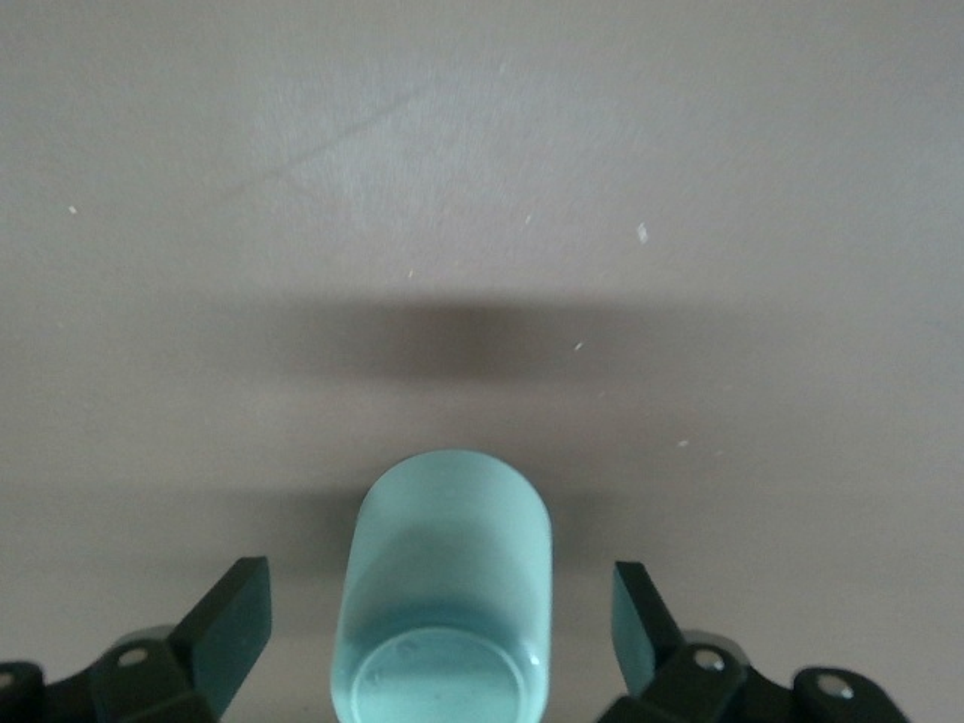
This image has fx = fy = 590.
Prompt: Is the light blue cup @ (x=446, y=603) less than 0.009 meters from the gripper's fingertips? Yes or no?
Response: no

